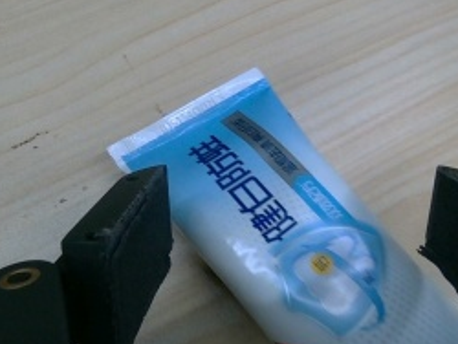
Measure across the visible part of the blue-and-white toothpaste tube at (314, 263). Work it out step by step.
True span ~ 4.2 cm
Opposite edges: (253, 316), (372, 215)
Span in pixels = sqrt((372 - 253)**2 + (316 - 215)**2) = 156 px
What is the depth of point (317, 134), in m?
0.144
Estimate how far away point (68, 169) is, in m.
0.133
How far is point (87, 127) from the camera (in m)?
0.139
